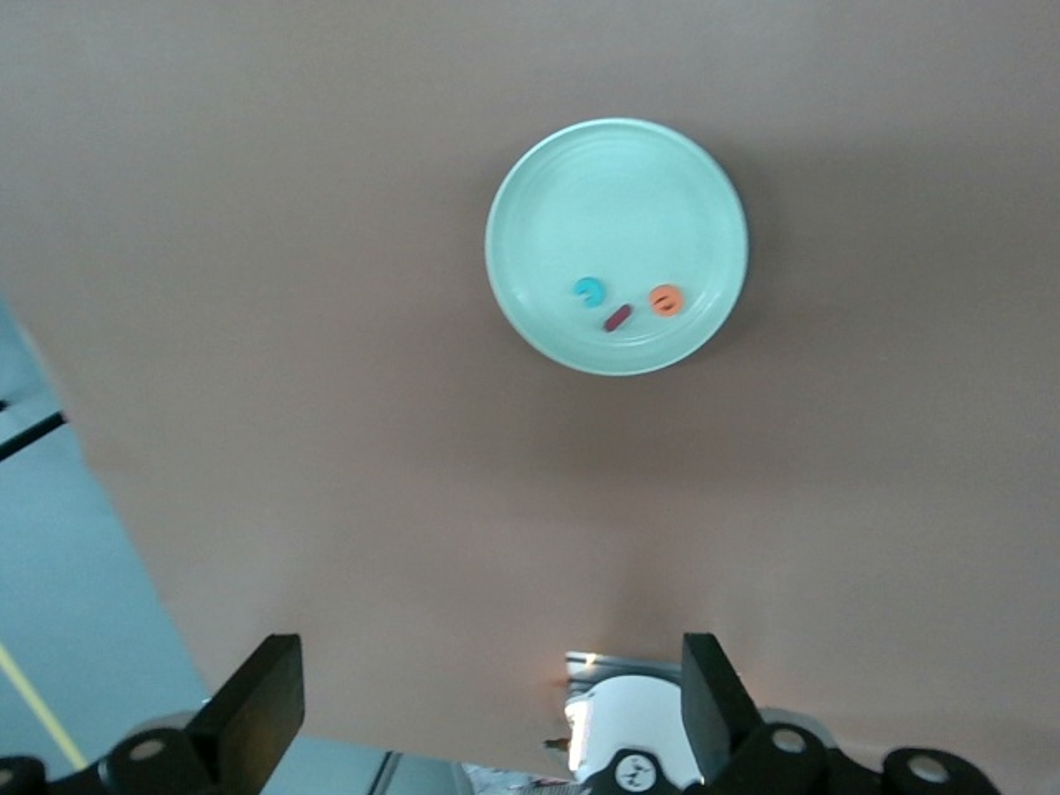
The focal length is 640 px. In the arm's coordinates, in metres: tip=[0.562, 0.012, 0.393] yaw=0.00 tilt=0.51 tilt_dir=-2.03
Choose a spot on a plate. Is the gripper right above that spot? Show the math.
Plate: at (616, 227)
Spot straight below the gripper: (641, 224)
Gap right in the picture ≈ -0.019 m
Gap up in the picture ≈ -0.003 m
Picture right, in the arm's axes = (cos(yaw), sin(yaw)) = (cos(0.00), sin(0.00)) = (1.000, 0.000)
Picture up, in the arm's axes = (-sin(yaw), cos(yaw)) = (0.000, 1.000)
Move = gap right × picture right + gap up × picture up = -0.019 × (1.000, 0.000) + (-0.003) × (0.000, 1.000) = (-0.019, -0.003) m
New position = tip + move = (0.562, 0.012) + (-0.019, -0.003) = (0.543, 0.009) m
Length of the move = √((-0.019)² + (-0.003)²) = 0.019 m
Lined up (within 0.02 m)? 0.019 < 0.02, so yes
